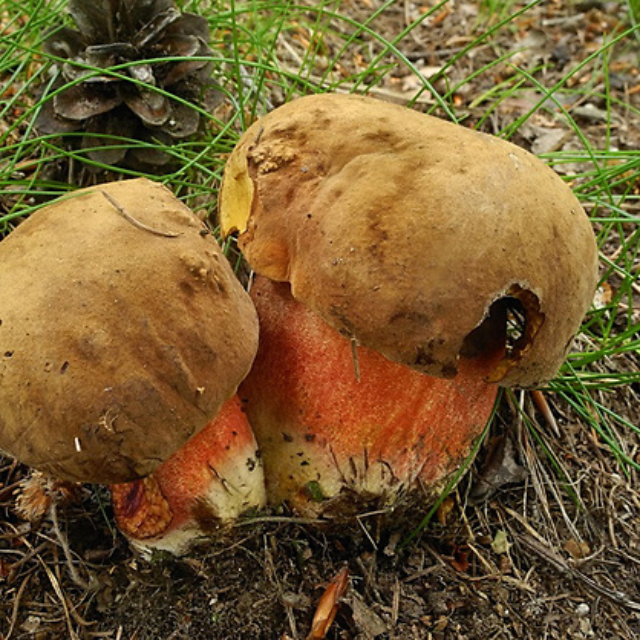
Check whether the mushroom seen at (395, 290) measures more than 3 inches from side to side.

yes

